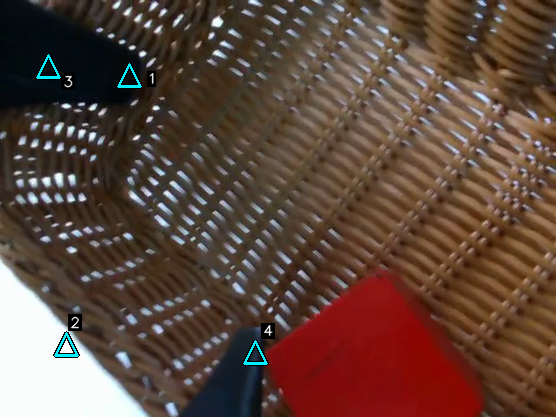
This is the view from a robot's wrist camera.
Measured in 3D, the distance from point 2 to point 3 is 24 centimeters.
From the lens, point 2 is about 39 centimeters away.
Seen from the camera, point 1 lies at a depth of 24 centimeters.
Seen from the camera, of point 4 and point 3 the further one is point 3.
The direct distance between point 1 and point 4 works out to 18 centimeters.
